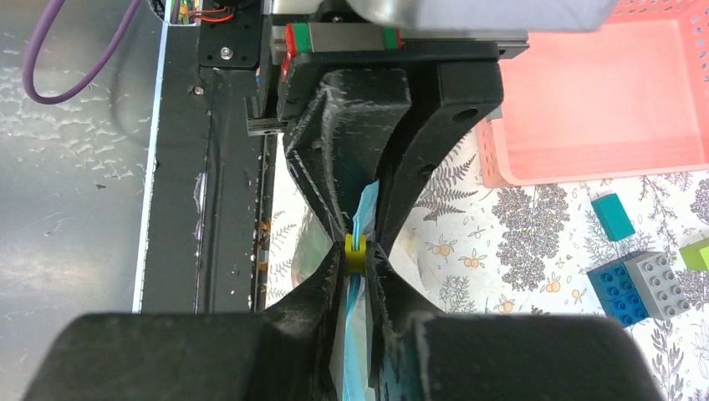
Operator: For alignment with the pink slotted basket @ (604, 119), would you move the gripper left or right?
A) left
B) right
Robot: B)
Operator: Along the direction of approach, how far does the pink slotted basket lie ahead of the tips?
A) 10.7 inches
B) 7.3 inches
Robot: A)
